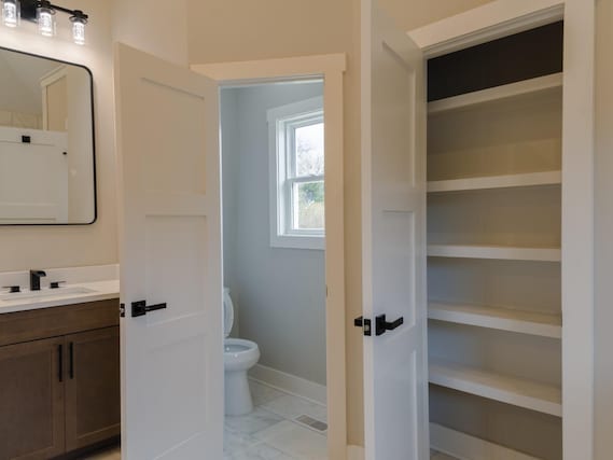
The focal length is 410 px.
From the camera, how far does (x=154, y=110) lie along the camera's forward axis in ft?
5.89

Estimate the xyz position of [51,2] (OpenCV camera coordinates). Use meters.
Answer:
(-1.61, -1.43, 2.57)

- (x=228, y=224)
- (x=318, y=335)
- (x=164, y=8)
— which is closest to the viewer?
(x=164, y=8)

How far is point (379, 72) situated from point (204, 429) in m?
1.86

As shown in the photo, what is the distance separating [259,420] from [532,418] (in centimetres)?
161

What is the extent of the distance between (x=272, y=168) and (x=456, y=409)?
6.86 ft

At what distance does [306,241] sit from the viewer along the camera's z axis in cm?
295

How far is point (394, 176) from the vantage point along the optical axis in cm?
149

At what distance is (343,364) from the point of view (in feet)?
6.83

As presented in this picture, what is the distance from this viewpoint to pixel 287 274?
312 centimetres

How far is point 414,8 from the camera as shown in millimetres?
1830

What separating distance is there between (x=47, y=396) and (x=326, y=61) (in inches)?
86.4

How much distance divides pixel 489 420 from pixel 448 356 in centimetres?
36

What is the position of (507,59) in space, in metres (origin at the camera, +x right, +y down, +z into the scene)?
(1.00, -0.85, 2.01)

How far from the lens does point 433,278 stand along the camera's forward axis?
7.41ft

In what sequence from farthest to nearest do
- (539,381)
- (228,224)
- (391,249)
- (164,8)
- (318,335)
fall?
(228,224), (318,335), (164,8), (539,381), (391,249)

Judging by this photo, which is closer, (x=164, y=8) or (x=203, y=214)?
(x=203, y=214)

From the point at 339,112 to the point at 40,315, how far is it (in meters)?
1.80

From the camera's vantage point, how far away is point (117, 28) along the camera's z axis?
278 centimetres

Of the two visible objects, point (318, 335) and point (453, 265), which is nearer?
point (453, 265)

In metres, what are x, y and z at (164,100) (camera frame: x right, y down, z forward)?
(-0.64, -0.59, 1.84)

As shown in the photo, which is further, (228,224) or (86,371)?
(228,224)

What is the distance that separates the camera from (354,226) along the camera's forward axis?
206 centimetres
